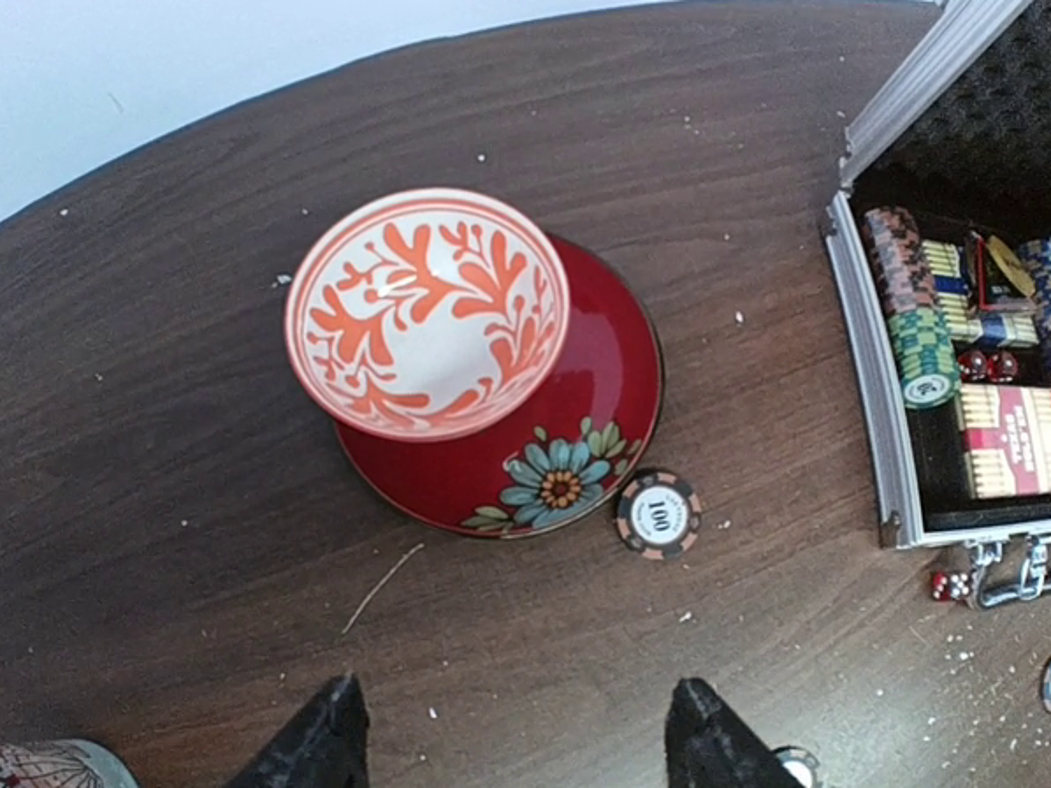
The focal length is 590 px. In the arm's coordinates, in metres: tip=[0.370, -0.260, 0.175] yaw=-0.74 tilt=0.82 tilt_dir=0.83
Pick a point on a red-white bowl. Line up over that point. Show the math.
Red-white bowl: pixel (426, 324)
Where the gripper would land: (512, 667)
Error right in the picture ~ -0.043 m
Error up in the picture ~ 0.153 m
Picture right, in the arm's axes = (cos(yaw), sin(yaw)) = (cos(-0.74), sin(-0.74)) = (0.738, -0.674)
Picture up, in the arm's axes = (-sin(yaw), cos(yaw)) = (0.674, 0.738)
Move = error right * picture right + error up * picture up = -0.043 * (0.738, -0.674) + 0.153 * (0.674, 0.738) = (0.071, 0.142) m
Goal = tip + move = (0.370, -0.260) + (0.071, 0.142) = (0.441, -0.118) m
Length of the move = sqrt(0.071**2 + 0.142**2) = 0.159 m
Lined up to begin with (within 0.02 m)? 0.159 >= 0.02, so no
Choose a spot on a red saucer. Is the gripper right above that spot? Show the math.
Red saucer: pixel (547, 465)
Where the gripper would land: (512, 667)
Error right in the picture ~ 0.015 m
Error up in the picture ~ 0.091 m
Picture right, in the arm's axes = (cos(yaw), sin(yaw)) = (cos(-0.74), sin(-0.74)) = (0.738, -0.674)
Picture up, in the arm's axes = (-sin(yaw), cos(yaw)) = (0.674, 0.738)
Move = error right * picture right + error up * picture up = 0.015 * (0.738, -0.674) + 0.091 * (0.674, 0.738) = (0.072, 0.057) m
Goal = tip + move = (0.370, -0.260) + (0.072, 0.057) = (0.442, -0.203) m
Length of the move = sqrt(0.072**2 + 0.057**2) = 0.092 m
Lined up (within 0.02 m)? 0.092 >= 0.02, so no
